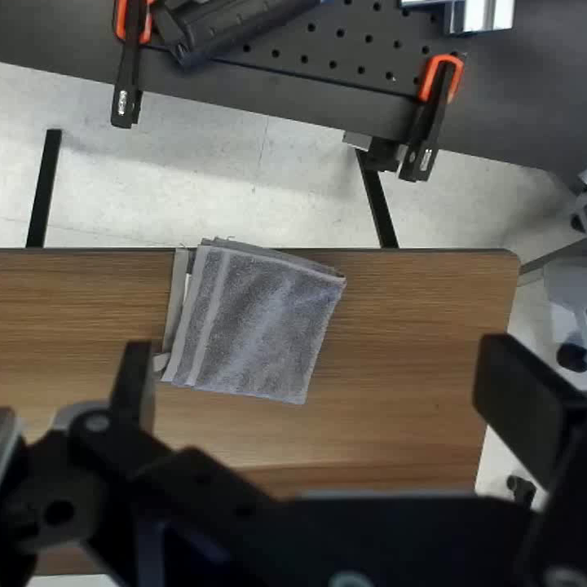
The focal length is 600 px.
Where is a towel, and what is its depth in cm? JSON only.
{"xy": [261, 323], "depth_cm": 65.8}
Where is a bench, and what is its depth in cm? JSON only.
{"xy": [395, 368], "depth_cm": 69.7}
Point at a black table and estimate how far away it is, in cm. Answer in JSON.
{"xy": [37, 33], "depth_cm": 56.2}
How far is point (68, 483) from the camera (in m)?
0.11
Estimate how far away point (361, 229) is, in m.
1.38
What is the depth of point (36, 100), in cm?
128.8
